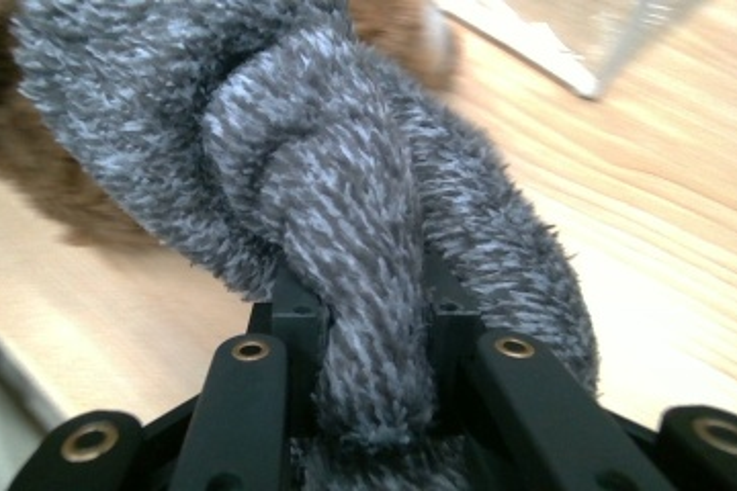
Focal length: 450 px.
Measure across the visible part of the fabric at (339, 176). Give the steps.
Physical size ~ 7.6 cm
Endpoints: (209, 269), (440, 104)
Size in pixels = sqrt((440 - 209)**2 + (269 - 104)**2) = 284 px
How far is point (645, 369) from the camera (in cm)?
17.4
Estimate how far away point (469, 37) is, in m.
0.252
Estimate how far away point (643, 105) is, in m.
0.227
